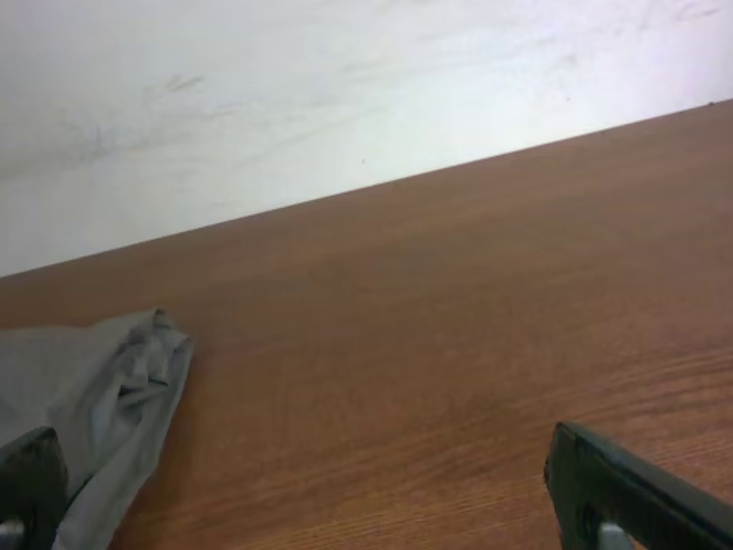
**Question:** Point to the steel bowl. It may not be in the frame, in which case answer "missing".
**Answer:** missing

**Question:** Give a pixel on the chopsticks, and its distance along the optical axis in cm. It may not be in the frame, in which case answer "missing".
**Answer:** missing

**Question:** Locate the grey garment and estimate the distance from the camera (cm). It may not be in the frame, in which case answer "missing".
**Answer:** x=103, y=401, 30.4 centimetres

